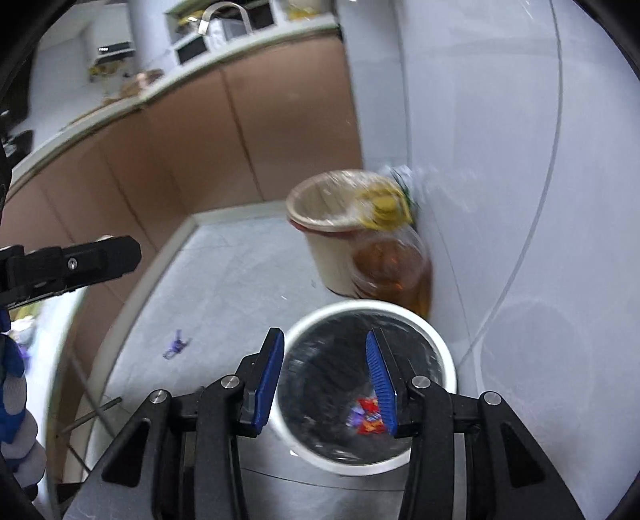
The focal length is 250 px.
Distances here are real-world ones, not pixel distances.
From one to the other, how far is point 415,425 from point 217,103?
3.478 ft

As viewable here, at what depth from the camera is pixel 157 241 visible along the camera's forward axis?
3.091 ft

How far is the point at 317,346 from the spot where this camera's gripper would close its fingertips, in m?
0.253

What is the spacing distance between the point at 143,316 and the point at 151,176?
62.1 cm

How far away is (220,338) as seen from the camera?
2.267 feet

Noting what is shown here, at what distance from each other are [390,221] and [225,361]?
56.7 cm

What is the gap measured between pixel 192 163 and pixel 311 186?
67.4 centimetres

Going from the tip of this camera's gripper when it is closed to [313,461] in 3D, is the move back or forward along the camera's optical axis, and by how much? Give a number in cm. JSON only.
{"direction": "forward", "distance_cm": 9.3}

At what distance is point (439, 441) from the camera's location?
4.9 cm

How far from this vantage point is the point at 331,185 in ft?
2.232

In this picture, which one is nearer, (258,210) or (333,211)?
(333,211)

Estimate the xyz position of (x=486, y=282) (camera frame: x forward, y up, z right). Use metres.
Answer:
(0.214, -0.010, 0.165)

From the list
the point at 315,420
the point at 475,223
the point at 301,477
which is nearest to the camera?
the point at 475,223

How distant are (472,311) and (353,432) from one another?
31.2 centimetres

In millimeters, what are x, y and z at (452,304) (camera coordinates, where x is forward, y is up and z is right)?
(340, -48, 194)

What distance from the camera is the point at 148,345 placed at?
0.702m

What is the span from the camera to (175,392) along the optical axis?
567mm

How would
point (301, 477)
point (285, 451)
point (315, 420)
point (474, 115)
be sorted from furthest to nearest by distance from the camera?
point (285, 451)
point (301, 477)
point (315, 420)
point (474, 115)

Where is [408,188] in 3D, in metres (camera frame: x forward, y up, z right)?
(0.627, 0.232, 0.229)

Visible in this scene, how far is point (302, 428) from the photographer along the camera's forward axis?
0.285m

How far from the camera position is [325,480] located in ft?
1.255

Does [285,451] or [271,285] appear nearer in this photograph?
[285,451]

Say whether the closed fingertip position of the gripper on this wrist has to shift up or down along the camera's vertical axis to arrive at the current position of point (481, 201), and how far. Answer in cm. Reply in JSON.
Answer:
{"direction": "up", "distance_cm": 11.1}

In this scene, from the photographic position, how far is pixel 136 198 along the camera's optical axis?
0.791 meters

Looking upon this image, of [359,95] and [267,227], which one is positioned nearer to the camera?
[359,95]

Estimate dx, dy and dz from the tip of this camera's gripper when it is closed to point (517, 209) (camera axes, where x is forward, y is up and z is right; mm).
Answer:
(13, 85, 146)

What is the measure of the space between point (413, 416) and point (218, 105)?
1056mm
